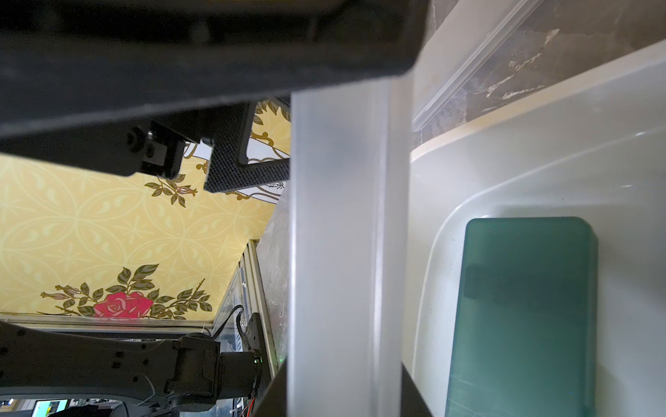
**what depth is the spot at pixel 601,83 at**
~4.2 inches

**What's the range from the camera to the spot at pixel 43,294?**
~20.9 inches

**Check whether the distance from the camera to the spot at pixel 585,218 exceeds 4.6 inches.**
yes

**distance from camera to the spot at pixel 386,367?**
~2.7 inches

